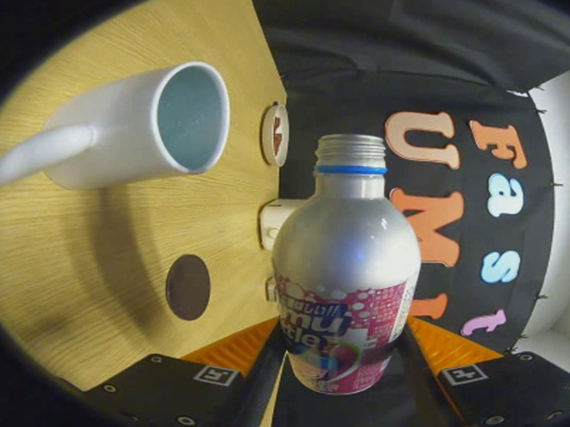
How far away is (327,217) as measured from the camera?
0.096 m

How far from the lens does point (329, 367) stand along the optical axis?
0.103 m

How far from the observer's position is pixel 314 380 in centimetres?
11.2

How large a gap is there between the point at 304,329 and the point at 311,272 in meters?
0.034

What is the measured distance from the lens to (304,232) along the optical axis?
0.098 m

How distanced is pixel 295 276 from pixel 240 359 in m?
0.051

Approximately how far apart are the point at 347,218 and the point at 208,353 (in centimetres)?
9.4

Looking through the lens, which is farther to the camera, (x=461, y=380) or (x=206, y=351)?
(x=206, y=351)

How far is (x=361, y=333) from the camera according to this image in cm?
9.3

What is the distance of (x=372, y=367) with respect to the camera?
0.345 ft

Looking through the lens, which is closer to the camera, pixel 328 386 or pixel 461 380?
pixel 461 380

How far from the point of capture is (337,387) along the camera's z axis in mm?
108

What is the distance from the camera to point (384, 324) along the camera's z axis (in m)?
0.094

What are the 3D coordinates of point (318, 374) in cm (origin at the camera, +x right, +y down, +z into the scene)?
(1.3, 9.7, 10.8)

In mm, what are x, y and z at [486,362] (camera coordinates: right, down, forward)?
(73, 66, 57)

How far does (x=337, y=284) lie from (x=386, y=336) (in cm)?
4.5

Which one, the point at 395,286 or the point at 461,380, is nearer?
the point at 461,380

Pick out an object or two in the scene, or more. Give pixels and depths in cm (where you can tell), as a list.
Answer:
- wooden bench (57, 288)
- white cup (136, 129)
- dark round coaster (188, 287)
- bottle (345, 272): 8.7 cm
